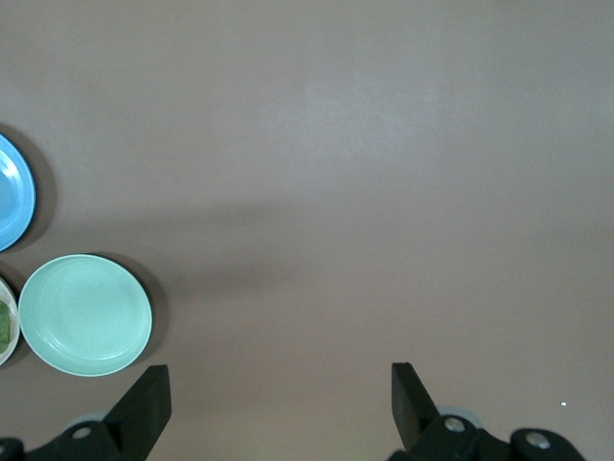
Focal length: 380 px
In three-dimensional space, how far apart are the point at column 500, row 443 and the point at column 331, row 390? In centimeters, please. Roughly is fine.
57 cm
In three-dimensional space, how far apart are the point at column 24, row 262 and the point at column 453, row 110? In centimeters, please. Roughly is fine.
69 cm
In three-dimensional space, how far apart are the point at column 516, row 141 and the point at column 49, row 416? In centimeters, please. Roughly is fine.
88 cm
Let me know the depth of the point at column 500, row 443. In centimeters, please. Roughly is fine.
10 cm
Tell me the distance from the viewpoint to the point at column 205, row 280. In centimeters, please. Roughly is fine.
59 cm
